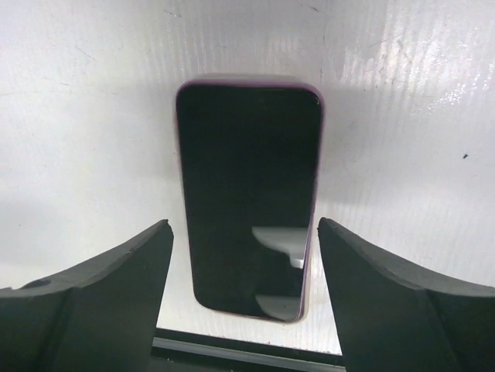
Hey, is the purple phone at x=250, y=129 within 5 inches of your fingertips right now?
Yes.
